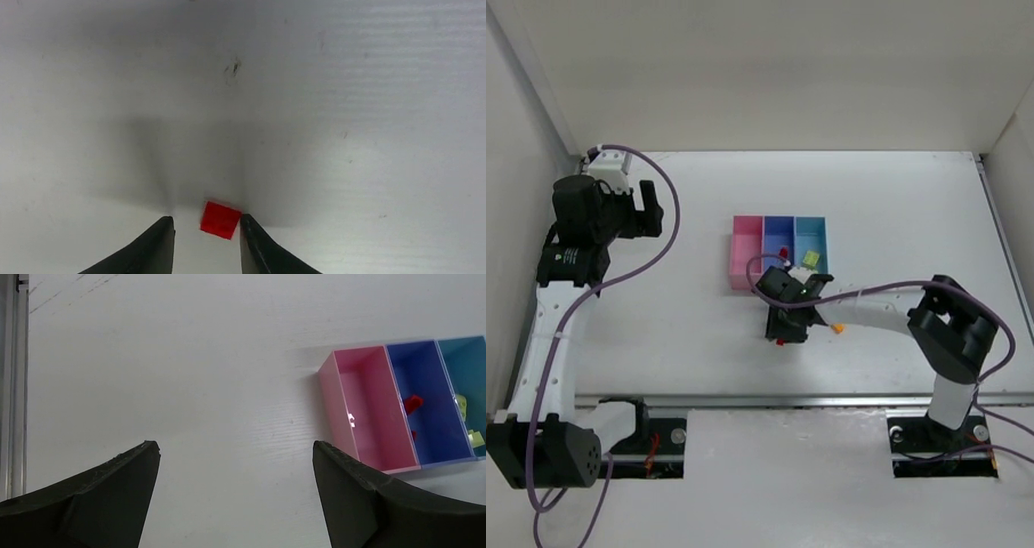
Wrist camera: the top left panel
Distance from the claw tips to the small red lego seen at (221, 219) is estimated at 0.6 centimeters.
